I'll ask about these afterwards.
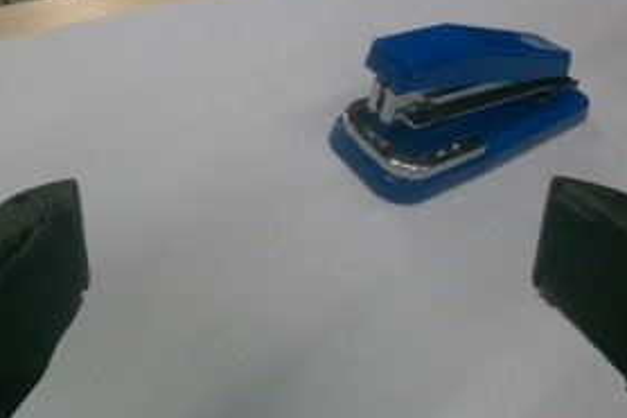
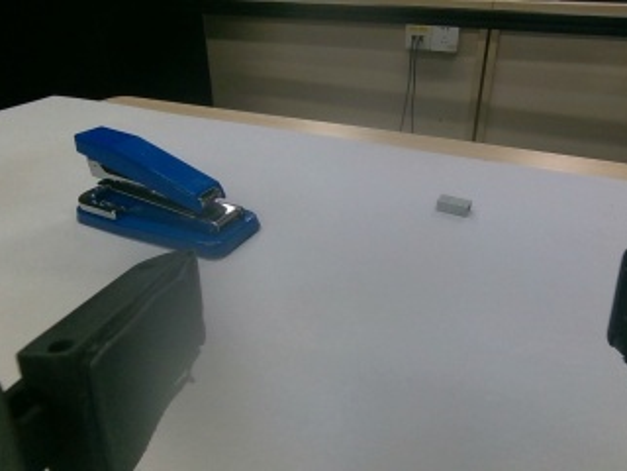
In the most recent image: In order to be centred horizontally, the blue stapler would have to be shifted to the right.
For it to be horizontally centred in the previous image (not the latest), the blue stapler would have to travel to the left.
